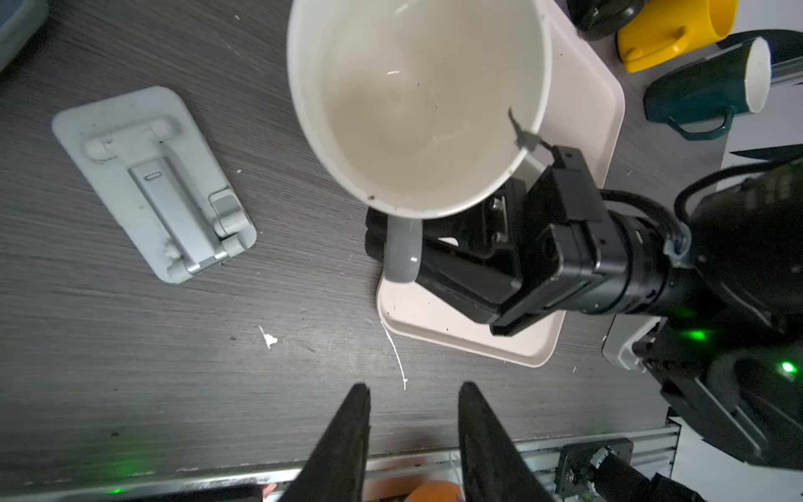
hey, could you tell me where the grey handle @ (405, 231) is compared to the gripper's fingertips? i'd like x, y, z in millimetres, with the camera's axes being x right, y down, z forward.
(-2, -54, 17)

